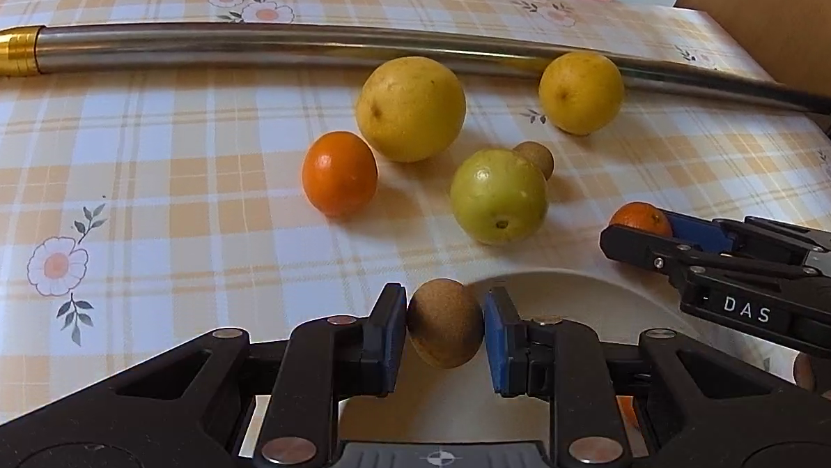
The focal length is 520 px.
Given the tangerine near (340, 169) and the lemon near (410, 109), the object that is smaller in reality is the tangerine.
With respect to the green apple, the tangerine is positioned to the left in the frame.
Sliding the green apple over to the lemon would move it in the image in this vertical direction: up.
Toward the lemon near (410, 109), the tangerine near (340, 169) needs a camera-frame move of 1.2 inches to the right, 1.1 inches up and 0.7 inches forward.
